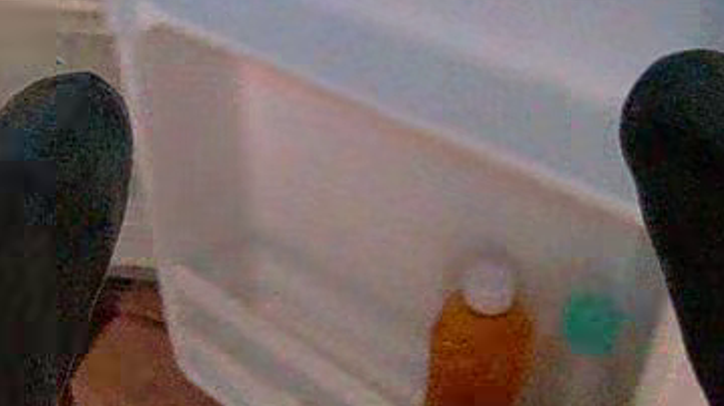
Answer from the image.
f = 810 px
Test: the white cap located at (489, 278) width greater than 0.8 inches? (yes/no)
yes
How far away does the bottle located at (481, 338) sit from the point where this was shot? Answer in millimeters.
468 millimeters
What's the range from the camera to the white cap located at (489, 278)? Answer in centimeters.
48 centimeters
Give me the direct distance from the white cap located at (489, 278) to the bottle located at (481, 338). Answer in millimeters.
35 millimeters
